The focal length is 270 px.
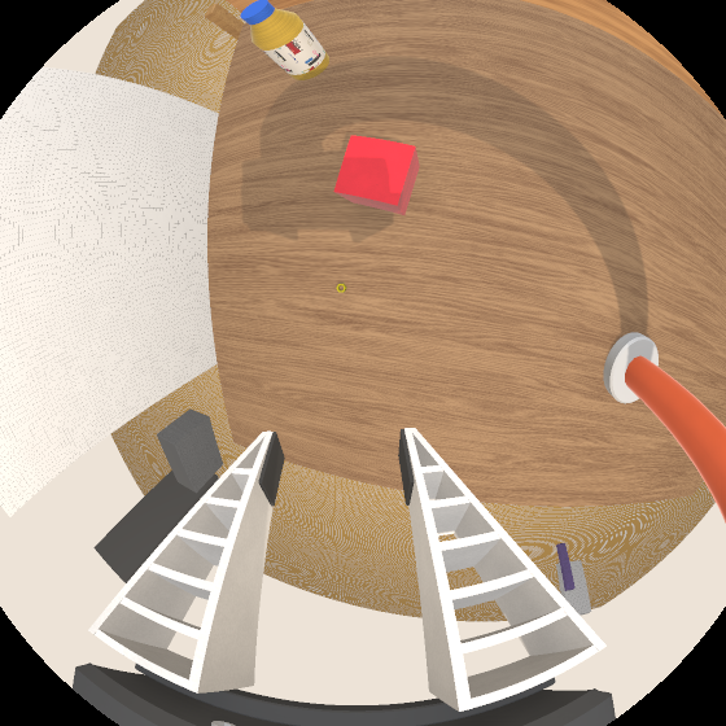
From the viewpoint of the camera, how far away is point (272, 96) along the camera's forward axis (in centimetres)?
21.2

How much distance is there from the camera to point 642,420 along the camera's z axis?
0.24 metres

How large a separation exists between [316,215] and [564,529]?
2.57 m

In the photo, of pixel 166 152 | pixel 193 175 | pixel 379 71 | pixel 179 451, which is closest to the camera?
pixel 379 71

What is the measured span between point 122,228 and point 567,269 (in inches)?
29.78

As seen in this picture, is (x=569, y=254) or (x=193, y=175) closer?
(x=569, y=254)

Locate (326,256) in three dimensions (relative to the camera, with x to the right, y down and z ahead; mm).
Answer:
(-41, -119, 284)

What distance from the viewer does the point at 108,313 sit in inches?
15.02

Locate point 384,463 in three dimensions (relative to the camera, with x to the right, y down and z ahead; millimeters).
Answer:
(31, 145, 375)

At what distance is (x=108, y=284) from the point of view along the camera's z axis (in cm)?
36.7

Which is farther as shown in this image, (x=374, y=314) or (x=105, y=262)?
(x=105, y=262)

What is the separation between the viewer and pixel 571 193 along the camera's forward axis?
18.6 cm

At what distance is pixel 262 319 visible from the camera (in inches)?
13.20

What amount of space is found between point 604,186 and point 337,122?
30.6cm

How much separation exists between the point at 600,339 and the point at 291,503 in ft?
7.78

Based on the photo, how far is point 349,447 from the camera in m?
0.38

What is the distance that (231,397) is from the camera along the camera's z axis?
407 mm
